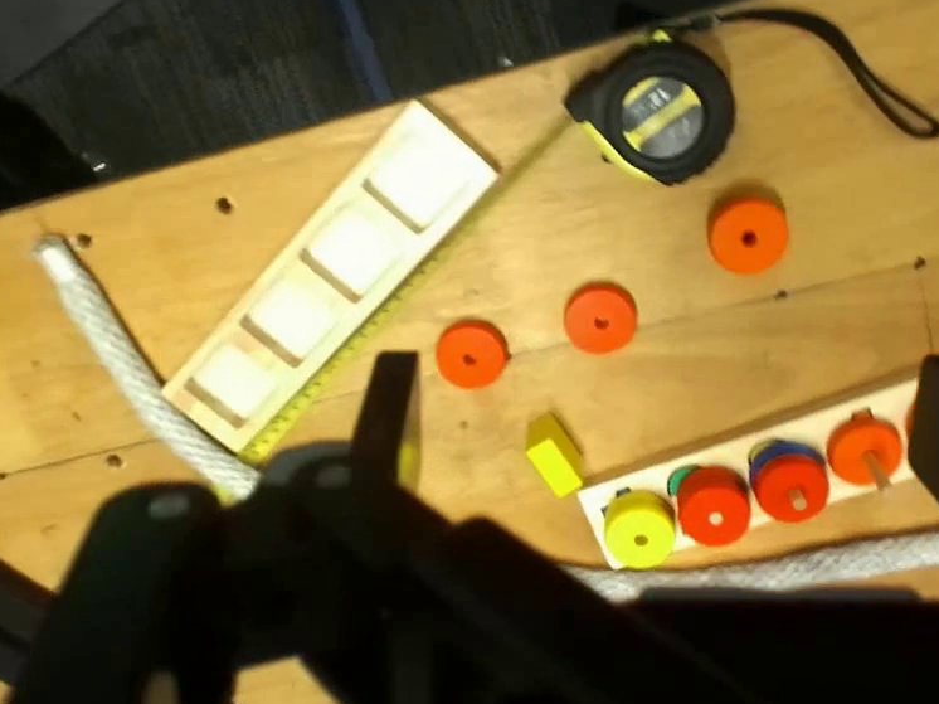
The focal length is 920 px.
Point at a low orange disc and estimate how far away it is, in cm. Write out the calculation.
Location: (602, 316)
Edge pixels: (564, 318), (636, 318)
Apparent size = 636 - 564 = 72 px
Real size ≈ 3.6 cm
Depth = focal length × real size / apparent size = 920 × 3.6 / 72 = 46.0 cm
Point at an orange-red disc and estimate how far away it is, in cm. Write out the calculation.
Location: (473, 354)
Edge pixels: (436, 355), (507, 355)
Apparent size = 507 - 436 = 71 px
Real size ≈ 3.8 cm
Depth = focal length × real size / apparent size = 920 × 3.8 / 71 = 49.2 cm
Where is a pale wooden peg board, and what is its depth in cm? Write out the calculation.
Location: (418, 180)
Edge pixels: (288, 244), (370, 315)
Apparent size = √((370 - 288)² + (315 - 244)²) = 108 px
Real size ≈ 5.6 cm
Depth = focal length × real size / apparent size = 920 × 5.6 / 108 = 47.7 cm
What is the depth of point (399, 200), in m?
0.46
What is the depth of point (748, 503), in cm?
48.5
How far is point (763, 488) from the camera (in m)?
0.48
